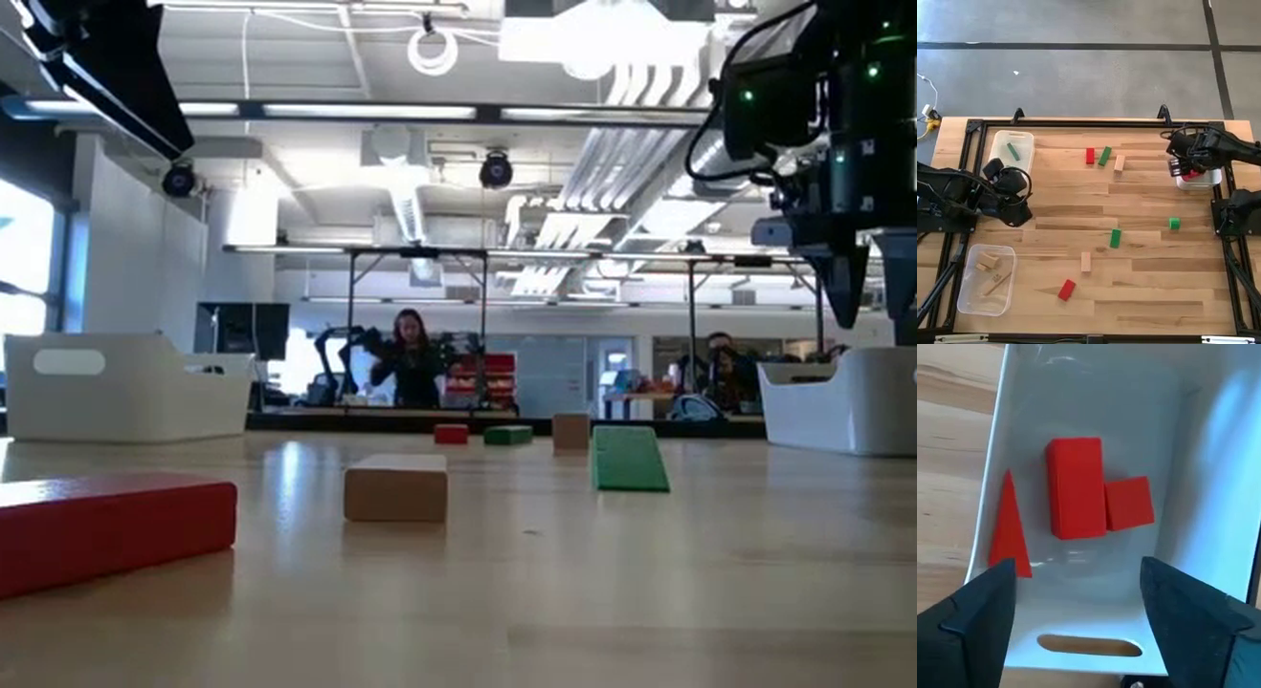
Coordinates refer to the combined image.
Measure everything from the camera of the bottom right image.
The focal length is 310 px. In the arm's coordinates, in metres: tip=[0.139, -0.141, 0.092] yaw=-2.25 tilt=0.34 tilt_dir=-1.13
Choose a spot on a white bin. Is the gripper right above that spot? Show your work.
White bin: pixel (1220, 487)
Going straight down, the gripper lands at: (1044, 534)
Error right in the image ≈ 0.102 m
Error up in the image ≈ 0.033 m
Image right, in the arm's axes = (cos(yaw), sin(yaw)) = (cos(-2.25), sin(-2.25)) = (-0.628, -0.778)
Image up, in the arm's axes = (-sin(yaw), cos(yaw)) = (0.778, -0.628)
Move = error right × image right + error up × image up = 0.102 × (-0.628, -0.778) + 0.033 × (0.778, -0.628) = (-0.038, -0.100) m
New position = tip + move = (0.139, -0.141) + (-0.038, -0.100) = (0.101, -0.241) m
Distance to move = √((-0.038)² + (-0.100)²) = 0.107 m
Lined up (within 0.02 m)? 0.107 ≥ 0.02, so no
